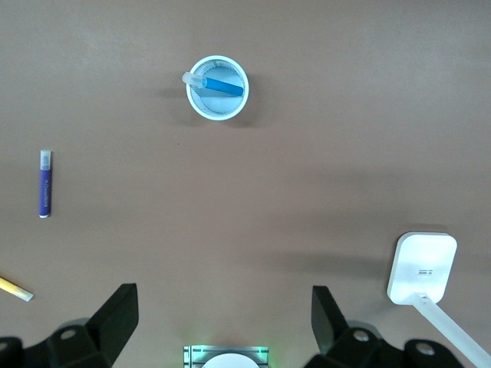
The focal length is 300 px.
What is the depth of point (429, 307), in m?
0.588
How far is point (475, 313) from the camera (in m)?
0.672
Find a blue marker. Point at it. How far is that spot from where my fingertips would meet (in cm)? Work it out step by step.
Where the fingertips would meet: pixel (227, 293), depth ≈ 16.4 cm
Blue marker: pixel (44, 174), depth ≈ 54.1 cm
Forward = object depth - fingertip depth = 54.1 - 16.4 = 37.7 cm
Right of the fingertips ≈ -36.2 cm
Down from the fingertips ≈ -8.0 cm
Distance = sqrt(forward^2 + right^2 + down^2) = sqrt(37.7^2 + (-36.2)^2 + (-8.0)^2) = 52.9 cm
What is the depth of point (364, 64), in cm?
51.6
